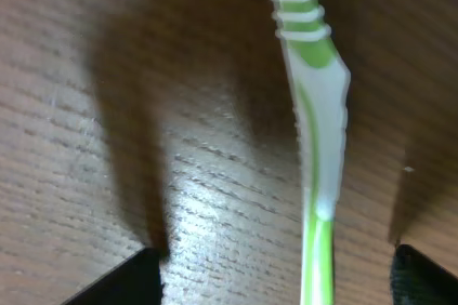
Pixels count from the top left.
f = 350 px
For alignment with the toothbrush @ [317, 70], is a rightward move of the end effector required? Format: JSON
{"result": true}
